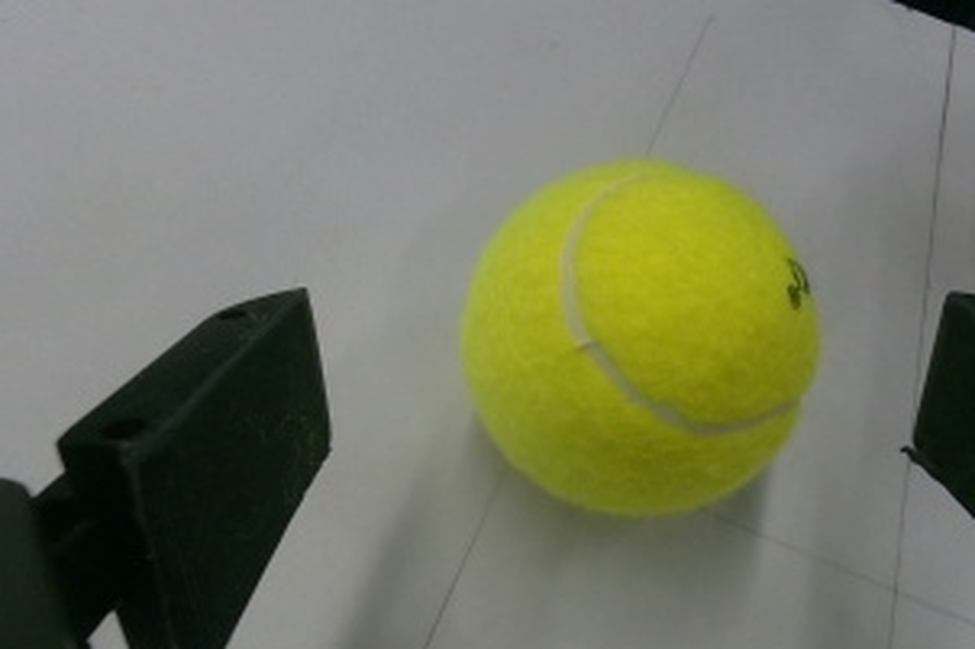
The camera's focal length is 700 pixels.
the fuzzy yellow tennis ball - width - 6 centimeters
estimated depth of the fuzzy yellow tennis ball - 11 centimeters
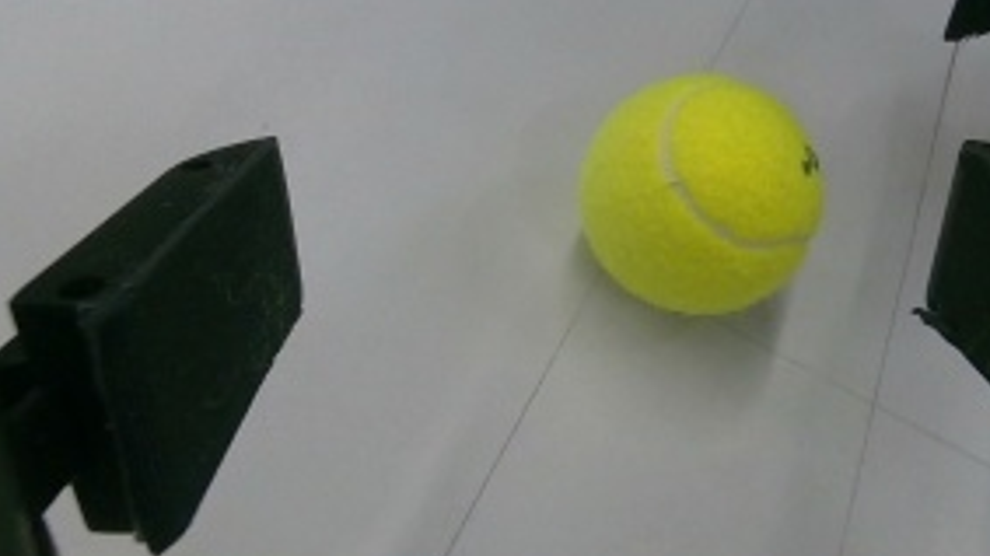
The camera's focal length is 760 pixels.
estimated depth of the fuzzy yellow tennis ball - 19 centimeters
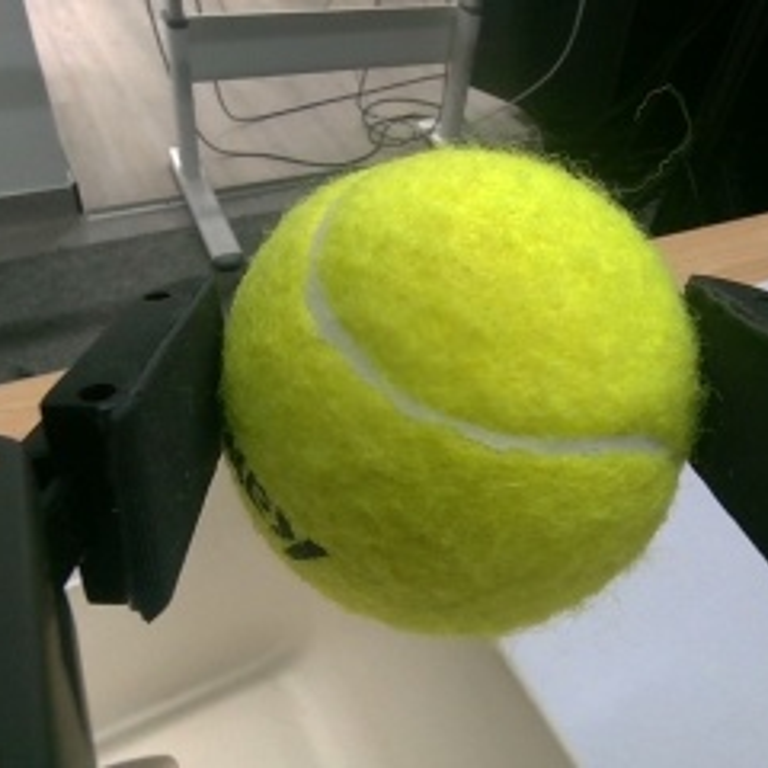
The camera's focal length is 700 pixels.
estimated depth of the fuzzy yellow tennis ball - 6 centimeters
